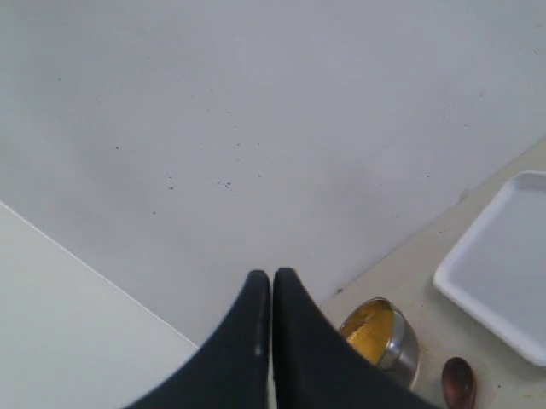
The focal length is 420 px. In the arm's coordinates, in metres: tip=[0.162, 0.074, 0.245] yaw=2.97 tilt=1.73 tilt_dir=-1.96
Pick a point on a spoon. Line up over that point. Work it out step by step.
Spoon: pixel (459, 387)
Spot straight below the gripper: below the image
Error right in the image ≈ -0.030 m
Error up in the image ≈ 0.278 m
Image right, in the arm's axes = (cos(yaw), sin(yaw)) = (cos(2.97), sin(2.97)) = (-0.985, 0.171)
Image up, in the arm's axes = (-sin(yaw), cos(yaw)) = (-0.171, -0.985)
Move = error right · image right + error up · image up = -0.030 · (-0.985, 0.171) + 0.278 · (-0.171, -0.985) = (-0.018, -0.279) m
Goal = tip + move = (0.162, 0.074) + (-0.018, -0.279) = (0.144, -0.205) m
Distance to move = √((-0.018)² + (-0.279)²) = 0.280 m
Lined up before the move (within 0.02 m)? 0.280 ≥ 0.02, so no
